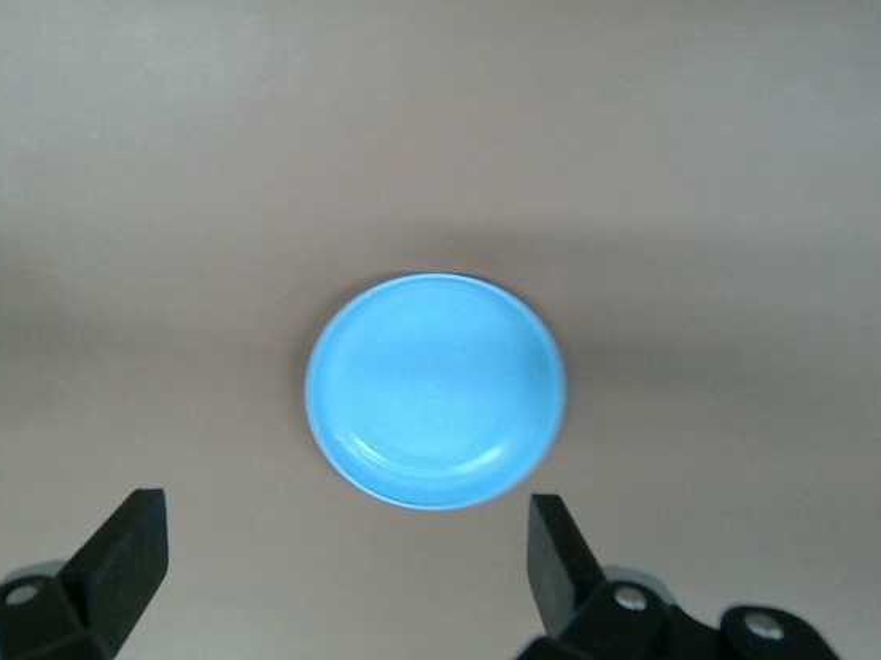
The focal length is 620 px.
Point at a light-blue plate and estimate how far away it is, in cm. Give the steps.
Location: (438, 382)
Opposite edges: (306, 392), (565, 392)
Apparent size = 565 - 306 = 259 px
Actual size ≈ 20.2 cm
Depth = focal length · actual size / apparent size = 620 · 20.2 / 259 = 48.4 cm
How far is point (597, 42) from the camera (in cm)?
44.1
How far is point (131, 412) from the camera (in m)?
0.514
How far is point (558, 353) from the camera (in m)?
0.493
